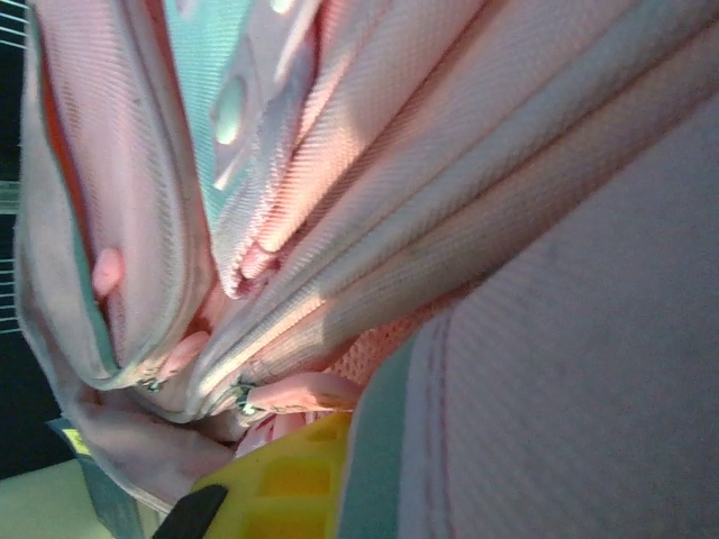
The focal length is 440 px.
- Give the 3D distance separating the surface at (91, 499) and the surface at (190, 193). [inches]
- Roughly 19.5 inches
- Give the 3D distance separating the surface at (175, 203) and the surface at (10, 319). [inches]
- Roughly 27.2 inches
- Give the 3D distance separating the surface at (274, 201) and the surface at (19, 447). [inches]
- Roughly 28.3 inches
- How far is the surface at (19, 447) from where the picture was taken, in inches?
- Roughly 23.8 inches
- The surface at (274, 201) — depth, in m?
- Roughly 0.109 meters
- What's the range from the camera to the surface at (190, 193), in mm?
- Roughly 138 millimeters
